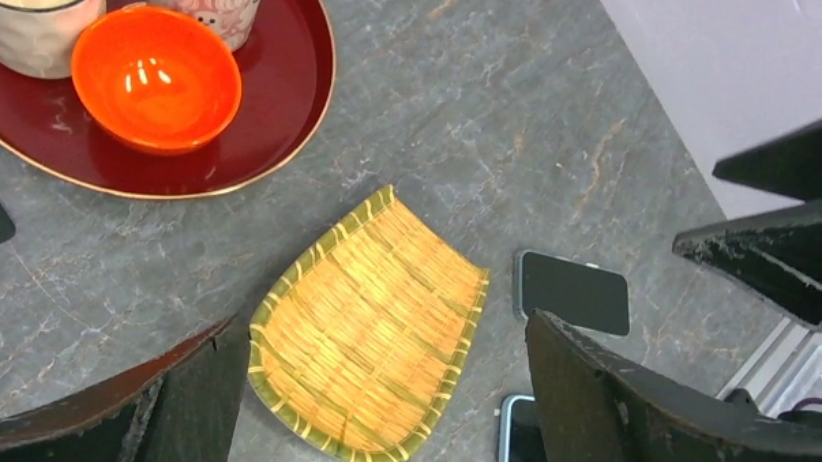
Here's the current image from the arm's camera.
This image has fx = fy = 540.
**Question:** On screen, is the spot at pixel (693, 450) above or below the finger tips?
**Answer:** In the shot, the spot at pixel (693, 450) is below the finger tips.

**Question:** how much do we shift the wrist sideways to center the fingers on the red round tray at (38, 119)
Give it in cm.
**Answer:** The horizontal offset in the image from the tool tip to the red round tray at (38, 119) is 25.7 centimeters to the left.

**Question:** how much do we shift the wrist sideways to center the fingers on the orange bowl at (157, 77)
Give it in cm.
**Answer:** The horizontal offset in the image from the tool tip to the orange bowl at (157, 77) is 17.6 centimeters to the left.

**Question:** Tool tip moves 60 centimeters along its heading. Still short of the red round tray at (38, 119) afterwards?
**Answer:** nope

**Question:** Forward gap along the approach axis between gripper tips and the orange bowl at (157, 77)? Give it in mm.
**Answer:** Moving straight along its axis, the tool tip reaches the level of the orange bowl at (157, 77) after 280 millimeters.

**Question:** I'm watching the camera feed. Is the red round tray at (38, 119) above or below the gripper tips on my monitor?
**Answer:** The red round tray at (38, 119) appears above the gripper tips in the camera image.

